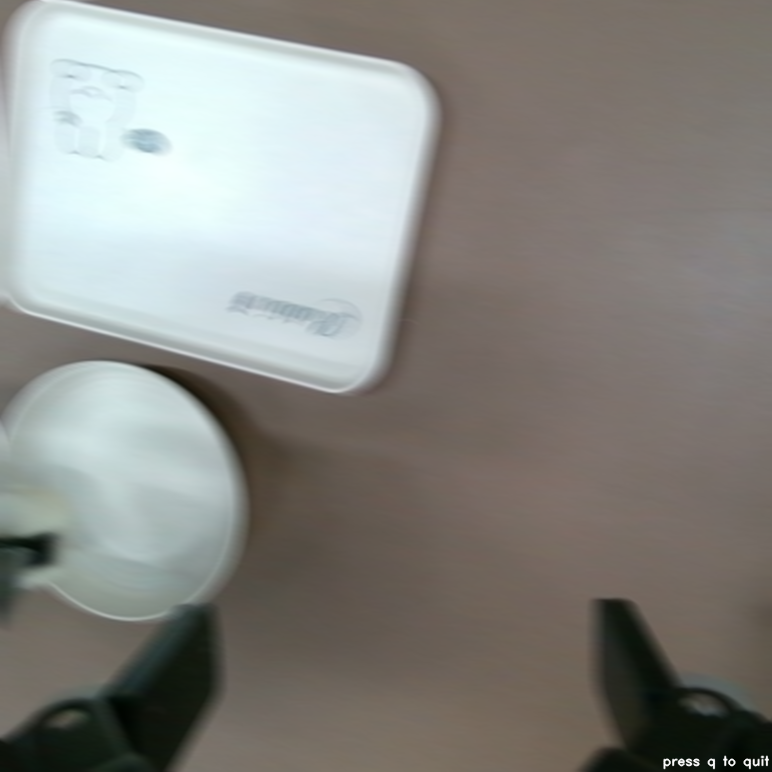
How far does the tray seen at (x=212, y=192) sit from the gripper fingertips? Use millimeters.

377 mm

